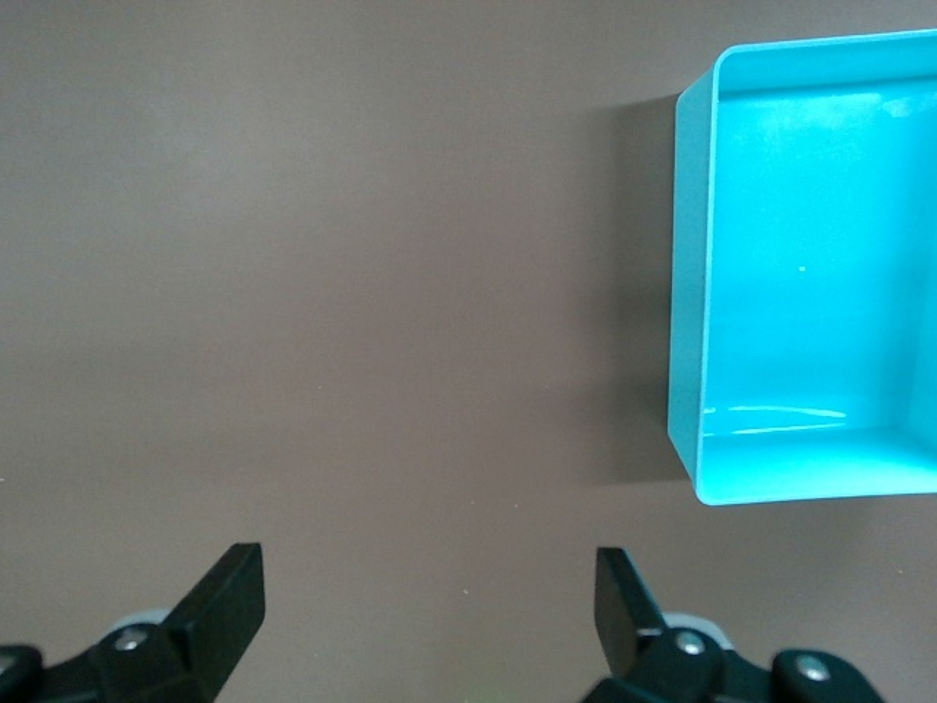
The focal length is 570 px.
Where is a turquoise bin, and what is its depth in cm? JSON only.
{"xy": [805, 303], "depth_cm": 49.0}
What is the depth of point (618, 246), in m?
0.481
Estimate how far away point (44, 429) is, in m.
0.534
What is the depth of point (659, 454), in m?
0.533
